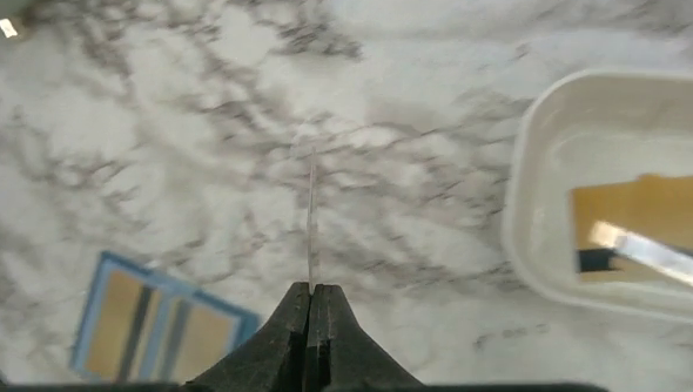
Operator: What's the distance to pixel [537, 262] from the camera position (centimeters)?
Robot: Approximately 29.6 centimeters
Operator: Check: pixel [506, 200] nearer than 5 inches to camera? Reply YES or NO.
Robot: NO
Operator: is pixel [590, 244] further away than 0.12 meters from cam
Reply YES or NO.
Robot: YES
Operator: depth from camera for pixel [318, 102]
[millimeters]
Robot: Approximately 361 millimeters
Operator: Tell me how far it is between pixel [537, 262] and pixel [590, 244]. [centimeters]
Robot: Approximately 3.0 centimeters
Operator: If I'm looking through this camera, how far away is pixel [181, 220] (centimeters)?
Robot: Approximately 39.0 centimeters
